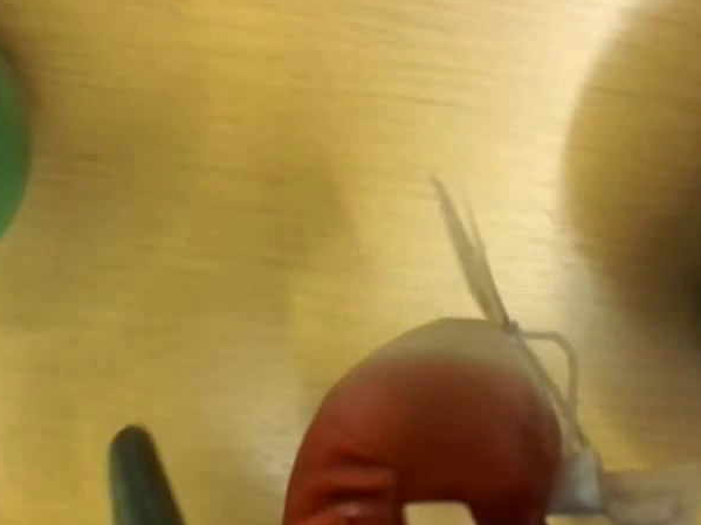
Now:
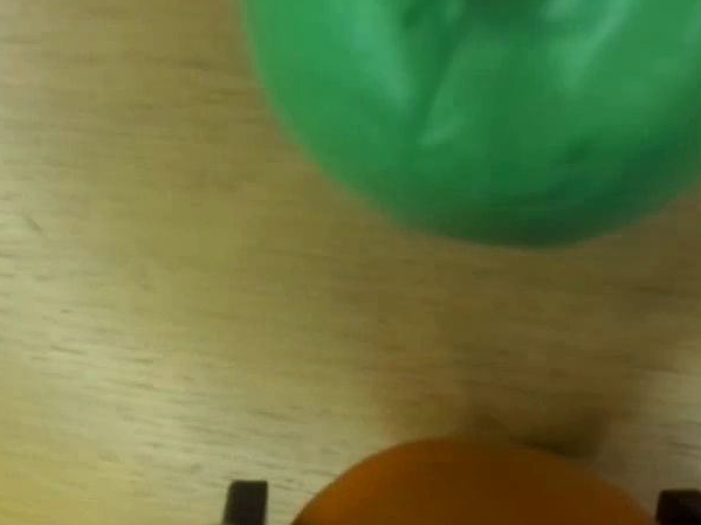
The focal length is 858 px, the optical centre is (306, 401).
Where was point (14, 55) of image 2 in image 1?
out of view
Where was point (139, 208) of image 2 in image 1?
out of view
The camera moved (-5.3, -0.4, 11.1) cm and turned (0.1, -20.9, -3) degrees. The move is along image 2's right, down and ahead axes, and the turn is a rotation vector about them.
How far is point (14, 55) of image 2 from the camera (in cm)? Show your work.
Match in image 1: out of view, so can't triangulate
Depth by eye ≈ 18.0 cm
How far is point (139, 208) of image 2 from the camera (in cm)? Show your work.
Match in image 1: out of view, so can't triangulate
Depth by eye ≈ 18.9 cm
